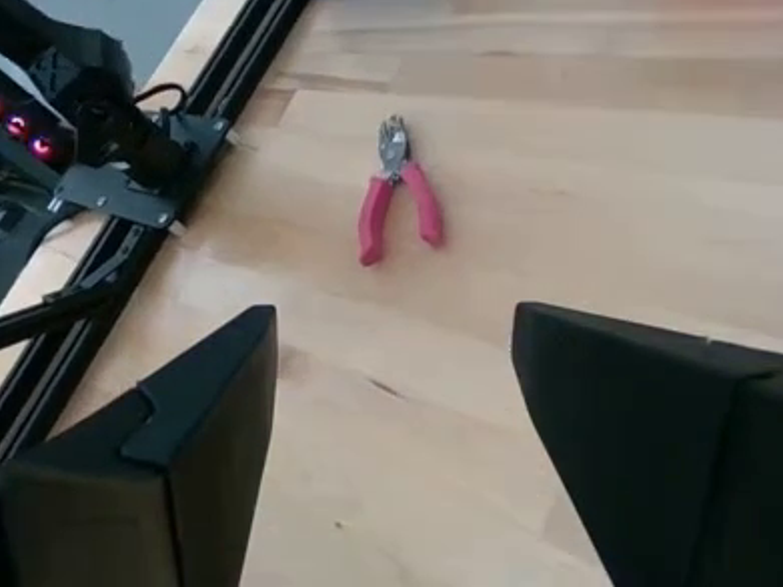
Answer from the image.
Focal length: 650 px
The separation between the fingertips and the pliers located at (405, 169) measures four hundred millimetres.
